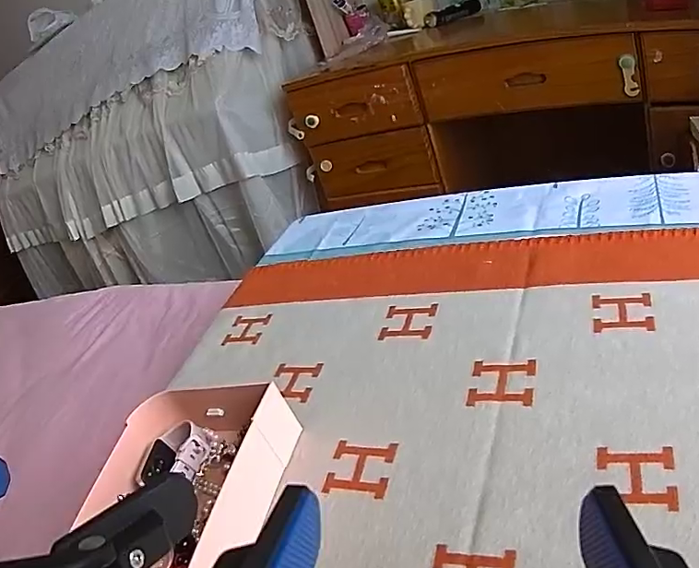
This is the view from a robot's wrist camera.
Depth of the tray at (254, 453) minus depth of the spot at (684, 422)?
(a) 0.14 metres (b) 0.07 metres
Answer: b
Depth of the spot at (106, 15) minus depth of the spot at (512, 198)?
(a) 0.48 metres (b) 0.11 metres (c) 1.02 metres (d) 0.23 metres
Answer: c
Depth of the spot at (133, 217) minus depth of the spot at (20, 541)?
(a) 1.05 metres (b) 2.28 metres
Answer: a
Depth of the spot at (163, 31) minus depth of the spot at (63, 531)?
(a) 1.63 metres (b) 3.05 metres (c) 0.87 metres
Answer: c
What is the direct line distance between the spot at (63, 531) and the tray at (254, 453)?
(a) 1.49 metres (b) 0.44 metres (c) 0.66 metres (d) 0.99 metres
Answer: b
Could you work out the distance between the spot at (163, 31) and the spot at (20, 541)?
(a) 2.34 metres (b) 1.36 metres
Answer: b
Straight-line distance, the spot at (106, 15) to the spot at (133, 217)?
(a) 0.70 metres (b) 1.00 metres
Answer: a
